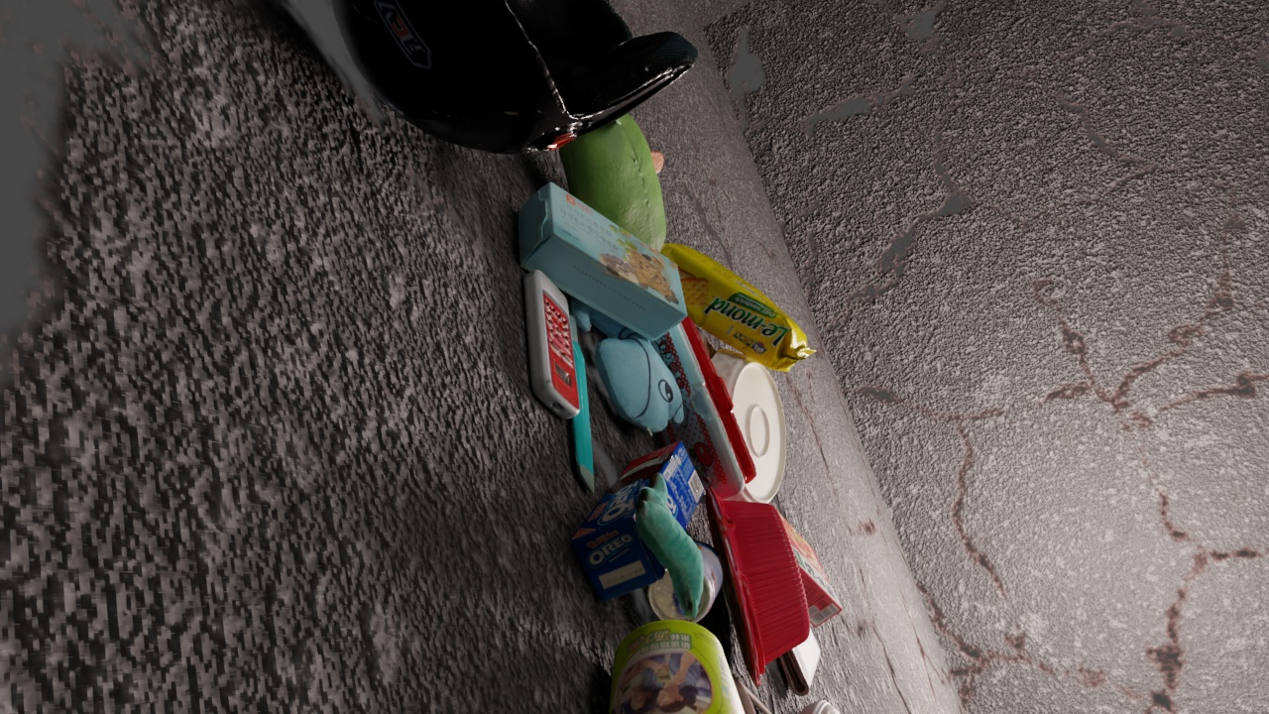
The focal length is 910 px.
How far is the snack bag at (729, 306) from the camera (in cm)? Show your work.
Opposite edges: (661, 251), (811, 355)
Actual size ≈ 23.2 cm
Size in the image = √((811 − 661)² + (355 − 251)²) = 183 px
Distance = focal length × actual size / size in the image = 910 × 23.2 / 183 = 115.4 cm
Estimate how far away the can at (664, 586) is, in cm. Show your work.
Opposite edges: (656, 616), (719, 559)
Actual size ≈ 7.2 cm
Size in the image = √((719 − 656)² + (616 − 559)²) = 85 px
Distance = focal length × actual size / size in the image = 910 × 7.2 / 85 = 77.1 cm
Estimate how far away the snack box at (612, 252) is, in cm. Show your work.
Opposite edges: (518, 212), (682, 319)
Actual size ≈ 18.6 cm
Size in the image = √((682 − 518)² + (319 − 212)²) = 196 px
Distance = focal length × actual size / size in the image = 910 × 18.6 / 196 = 86.4 cm
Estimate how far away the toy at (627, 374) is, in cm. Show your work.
Opposite edges: (574, 299), (653, 434)
Actual size ≈ 15.3 cm
Size in the image = √((653 − 574)² + (434 − 299)²) = 156 px
Distance = focal length × actual size / size in the image = 910 × 15.3 / 156 = 89.2 cm
